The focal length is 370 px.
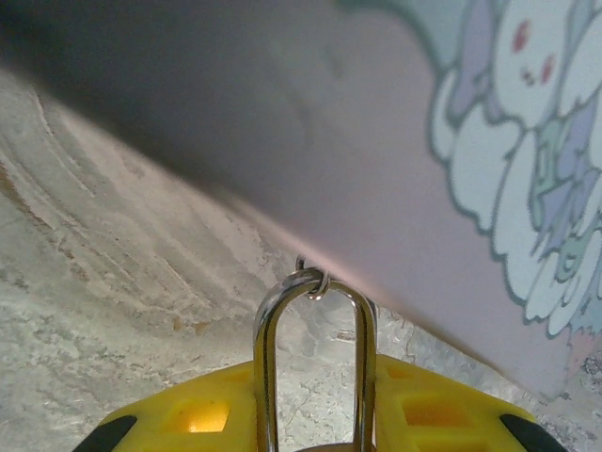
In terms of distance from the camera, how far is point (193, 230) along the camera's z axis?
9.8cm

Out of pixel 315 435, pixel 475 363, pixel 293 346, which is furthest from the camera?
pixel 475 363

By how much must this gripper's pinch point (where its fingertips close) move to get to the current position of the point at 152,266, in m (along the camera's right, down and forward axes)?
(-0.041, -0.025, 0.002)

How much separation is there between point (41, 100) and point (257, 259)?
67 millimetres

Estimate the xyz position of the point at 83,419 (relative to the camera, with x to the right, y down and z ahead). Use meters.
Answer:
(-0.060, 0.052, 0.099)

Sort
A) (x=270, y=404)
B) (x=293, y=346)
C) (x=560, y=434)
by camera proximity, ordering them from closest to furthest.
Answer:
(x=270, y=404)
(x=293, y=346)
(x=560, y=434)

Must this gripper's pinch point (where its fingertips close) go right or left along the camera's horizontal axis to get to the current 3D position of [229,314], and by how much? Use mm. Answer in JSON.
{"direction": "left", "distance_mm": 25}

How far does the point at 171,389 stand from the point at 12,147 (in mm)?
55

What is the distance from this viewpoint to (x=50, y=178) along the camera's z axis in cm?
7.5

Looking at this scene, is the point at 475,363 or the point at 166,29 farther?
the point at 475,363

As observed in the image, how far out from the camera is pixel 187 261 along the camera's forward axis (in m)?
0.101

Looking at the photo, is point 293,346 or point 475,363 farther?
point 475,363

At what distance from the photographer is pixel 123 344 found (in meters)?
0.098

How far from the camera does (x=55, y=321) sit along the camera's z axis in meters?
0.086

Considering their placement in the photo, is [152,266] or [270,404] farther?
[152,266]

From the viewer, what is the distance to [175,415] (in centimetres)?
6.1

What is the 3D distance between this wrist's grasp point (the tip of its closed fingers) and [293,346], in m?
0.050

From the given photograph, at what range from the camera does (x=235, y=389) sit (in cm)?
7.0

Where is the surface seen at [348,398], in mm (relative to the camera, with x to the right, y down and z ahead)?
(8, 33, 70)

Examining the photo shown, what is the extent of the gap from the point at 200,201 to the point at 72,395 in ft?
0.198

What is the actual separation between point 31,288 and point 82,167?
0.096ft

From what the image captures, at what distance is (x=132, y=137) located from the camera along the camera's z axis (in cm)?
8.1

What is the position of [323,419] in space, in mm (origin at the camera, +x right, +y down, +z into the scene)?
(8, 92, 175)

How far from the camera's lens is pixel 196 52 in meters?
0.083

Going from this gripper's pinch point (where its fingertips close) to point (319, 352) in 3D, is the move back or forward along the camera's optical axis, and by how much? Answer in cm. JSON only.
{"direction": "forward", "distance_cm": 6.0}

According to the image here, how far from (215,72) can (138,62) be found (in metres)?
0.017

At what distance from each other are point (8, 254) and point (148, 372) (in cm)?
5.0
